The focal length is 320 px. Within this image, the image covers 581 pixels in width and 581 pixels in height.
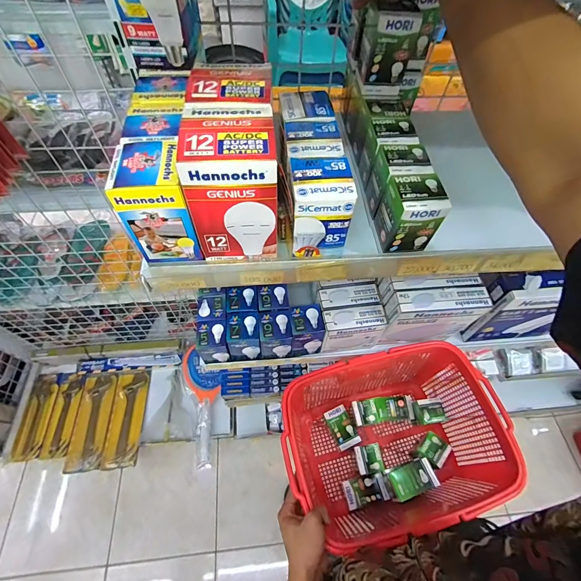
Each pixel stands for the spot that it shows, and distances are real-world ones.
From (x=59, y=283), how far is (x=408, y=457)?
3.946ft

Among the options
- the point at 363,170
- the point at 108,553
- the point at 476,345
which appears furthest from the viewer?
the point at 108,553

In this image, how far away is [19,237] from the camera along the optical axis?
118.2 centimetres

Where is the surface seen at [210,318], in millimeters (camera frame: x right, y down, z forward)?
(-157, 55, 622)

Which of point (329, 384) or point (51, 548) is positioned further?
point (51, 548)

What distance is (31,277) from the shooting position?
3.346 feet

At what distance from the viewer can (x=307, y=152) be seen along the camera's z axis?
1.084 ft

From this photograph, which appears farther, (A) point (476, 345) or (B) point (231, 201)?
(A) point (476, 345)

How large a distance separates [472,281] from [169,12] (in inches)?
23.81

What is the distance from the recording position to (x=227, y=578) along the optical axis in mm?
1258

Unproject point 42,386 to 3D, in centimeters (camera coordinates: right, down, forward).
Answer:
(-115.0, 44.7, 146.3)

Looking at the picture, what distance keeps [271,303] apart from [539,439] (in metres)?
1.627

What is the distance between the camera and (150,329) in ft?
4.713

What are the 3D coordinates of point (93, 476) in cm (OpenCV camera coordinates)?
(-87.0, 82.4, 139.8)

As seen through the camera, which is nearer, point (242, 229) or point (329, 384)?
point (242, 229)

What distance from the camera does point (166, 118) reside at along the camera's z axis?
31.6 cm

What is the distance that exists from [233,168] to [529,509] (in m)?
1.980

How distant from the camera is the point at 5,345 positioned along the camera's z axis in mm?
1328

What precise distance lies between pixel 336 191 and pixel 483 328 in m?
0.556

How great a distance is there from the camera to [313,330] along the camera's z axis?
1.961 feet

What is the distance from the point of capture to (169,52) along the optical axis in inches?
13.89

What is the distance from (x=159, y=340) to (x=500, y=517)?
1730 millimetres

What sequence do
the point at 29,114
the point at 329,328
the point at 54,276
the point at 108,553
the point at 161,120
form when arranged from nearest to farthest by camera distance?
the point at 161,120, the point at 329,328, the point at 29,114, the point at 54,276, the point at 108,553
